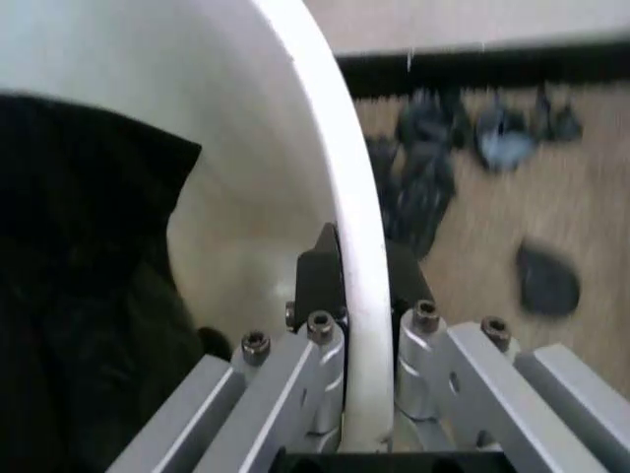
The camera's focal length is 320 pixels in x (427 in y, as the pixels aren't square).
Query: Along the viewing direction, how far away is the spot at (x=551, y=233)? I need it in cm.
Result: 33.4
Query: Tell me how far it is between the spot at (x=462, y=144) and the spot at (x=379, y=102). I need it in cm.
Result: 10.6
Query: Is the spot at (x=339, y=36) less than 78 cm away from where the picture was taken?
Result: yes
